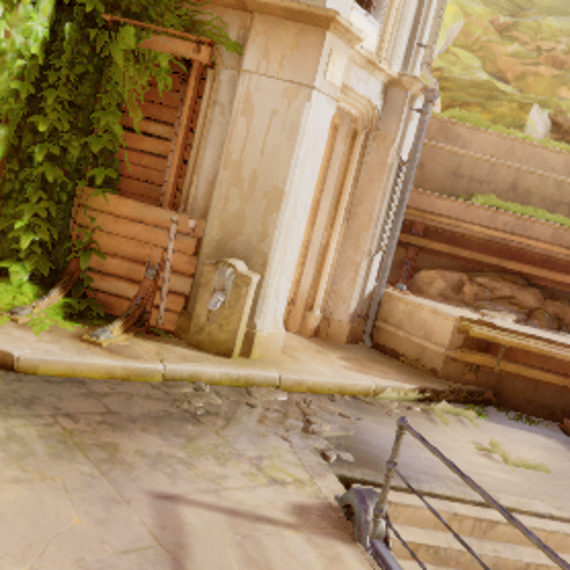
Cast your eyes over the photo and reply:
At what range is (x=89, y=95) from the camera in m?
9.01

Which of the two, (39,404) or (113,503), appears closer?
(113,503)

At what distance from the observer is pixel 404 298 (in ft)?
35.8

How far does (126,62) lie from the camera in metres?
9.00

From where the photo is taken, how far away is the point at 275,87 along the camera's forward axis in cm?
847

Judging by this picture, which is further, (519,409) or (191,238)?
(519,409)

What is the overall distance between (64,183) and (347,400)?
15.6 feet

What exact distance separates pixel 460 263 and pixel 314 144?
531 cm

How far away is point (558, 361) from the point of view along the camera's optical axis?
986 centimetres

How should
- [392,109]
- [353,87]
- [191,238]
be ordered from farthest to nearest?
[392,109], [353,87], [191,238]

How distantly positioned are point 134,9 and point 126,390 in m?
4.96

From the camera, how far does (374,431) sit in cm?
765

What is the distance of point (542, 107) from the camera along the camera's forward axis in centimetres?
1740

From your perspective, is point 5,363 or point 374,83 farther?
point 374,83

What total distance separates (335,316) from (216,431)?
16.2 feet

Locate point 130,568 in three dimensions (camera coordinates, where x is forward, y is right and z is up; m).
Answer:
(4.08, -0.91, -1.72)

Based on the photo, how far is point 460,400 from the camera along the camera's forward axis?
31.9 feet

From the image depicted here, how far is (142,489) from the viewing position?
509cm

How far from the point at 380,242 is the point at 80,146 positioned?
4.80m

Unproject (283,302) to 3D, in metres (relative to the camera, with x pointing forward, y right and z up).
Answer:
(9.19, 0.04, -0.25)

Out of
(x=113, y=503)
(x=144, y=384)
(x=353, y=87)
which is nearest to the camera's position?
(x=113, y=503)

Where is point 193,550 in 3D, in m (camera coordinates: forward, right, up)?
(4.40, -0.58, -1.76)

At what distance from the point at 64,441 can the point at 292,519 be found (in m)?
2.00
